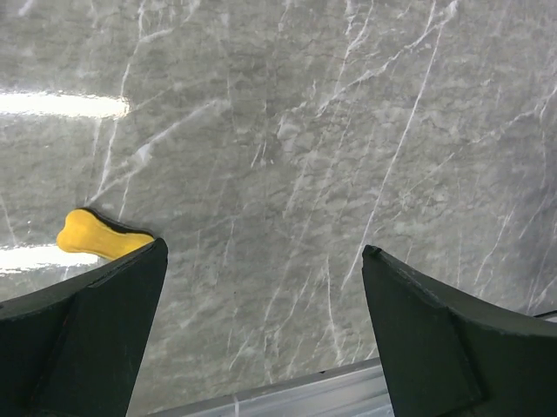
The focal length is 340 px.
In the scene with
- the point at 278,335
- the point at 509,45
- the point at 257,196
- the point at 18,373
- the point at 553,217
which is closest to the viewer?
the point at 18,373

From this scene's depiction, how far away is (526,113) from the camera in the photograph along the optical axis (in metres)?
0.47

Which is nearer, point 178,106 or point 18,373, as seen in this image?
point 18,373

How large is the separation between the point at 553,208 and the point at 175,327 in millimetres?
583

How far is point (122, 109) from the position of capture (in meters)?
0.29

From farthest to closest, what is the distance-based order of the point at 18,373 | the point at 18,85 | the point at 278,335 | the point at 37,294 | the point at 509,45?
the point at 509,45 > the point at 278,335 > the point at 18,85 > the point at 37,294 > the point at 18,373

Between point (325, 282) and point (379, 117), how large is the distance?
0.20 meters

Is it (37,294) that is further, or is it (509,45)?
(509,45)

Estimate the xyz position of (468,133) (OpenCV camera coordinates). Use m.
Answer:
(0.247, -0.100, 0.436)

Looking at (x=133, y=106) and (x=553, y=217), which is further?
(x=553, y=217)

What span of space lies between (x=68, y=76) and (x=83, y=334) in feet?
0.84

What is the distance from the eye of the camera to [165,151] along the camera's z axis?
30.7 cm

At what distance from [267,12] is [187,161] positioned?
15.9 cm

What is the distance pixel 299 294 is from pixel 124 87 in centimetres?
27.1

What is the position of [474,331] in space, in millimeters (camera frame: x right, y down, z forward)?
(41, 25, 70)

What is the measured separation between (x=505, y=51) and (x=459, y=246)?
0.26 m

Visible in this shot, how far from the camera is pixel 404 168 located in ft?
1.34

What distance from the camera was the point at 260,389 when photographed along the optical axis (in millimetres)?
387

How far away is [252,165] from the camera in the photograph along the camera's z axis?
338 millimetres

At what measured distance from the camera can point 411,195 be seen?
41.9 centimetres

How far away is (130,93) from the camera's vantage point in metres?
0.29

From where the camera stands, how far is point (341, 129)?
1.205 ft

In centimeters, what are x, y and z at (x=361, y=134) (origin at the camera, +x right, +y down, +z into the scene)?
(9.4, -8.5, 37.8)
